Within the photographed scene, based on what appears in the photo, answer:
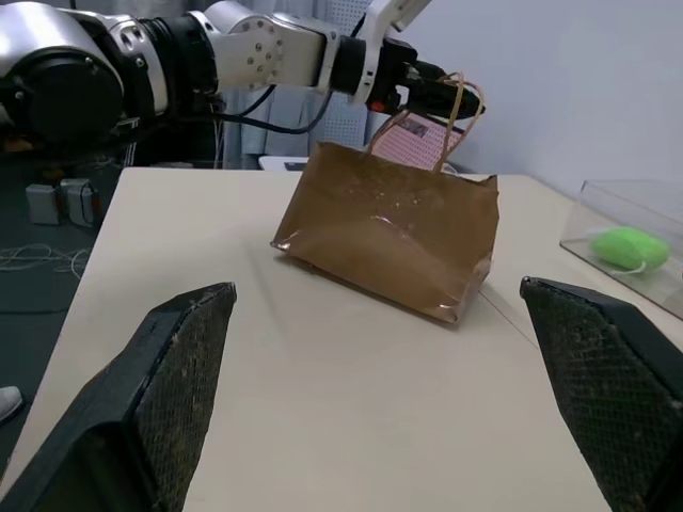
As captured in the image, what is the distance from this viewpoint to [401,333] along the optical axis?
1.189ft

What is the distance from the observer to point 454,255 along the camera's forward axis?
1.216 ft

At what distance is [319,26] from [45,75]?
203mm

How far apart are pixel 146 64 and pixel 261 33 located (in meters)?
0.09

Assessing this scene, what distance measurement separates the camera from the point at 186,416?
0.07 m

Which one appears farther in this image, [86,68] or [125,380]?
[86,68]

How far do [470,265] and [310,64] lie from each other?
216 millimetres

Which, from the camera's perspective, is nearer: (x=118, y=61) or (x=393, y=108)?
(x=118, y=61)

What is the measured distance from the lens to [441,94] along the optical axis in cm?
35.1

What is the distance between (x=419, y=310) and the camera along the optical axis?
38.2cm

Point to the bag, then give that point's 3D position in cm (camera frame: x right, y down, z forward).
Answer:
(395, 228), at (5.6, -2.4, 39.2)

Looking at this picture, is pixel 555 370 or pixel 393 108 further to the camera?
pixel 393 108

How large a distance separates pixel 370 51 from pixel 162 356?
0.33 meters

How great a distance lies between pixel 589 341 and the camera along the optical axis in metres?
0.07

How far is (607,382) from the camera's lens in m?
0.07

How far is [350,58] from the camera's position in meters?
0.34

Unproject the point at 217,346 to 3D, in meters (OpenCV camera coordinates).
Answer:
(-0.025, 0.020, 0.091)

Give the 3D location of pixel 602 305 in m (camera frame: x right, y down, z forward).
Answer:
(0.048, 0.009, 0.075)
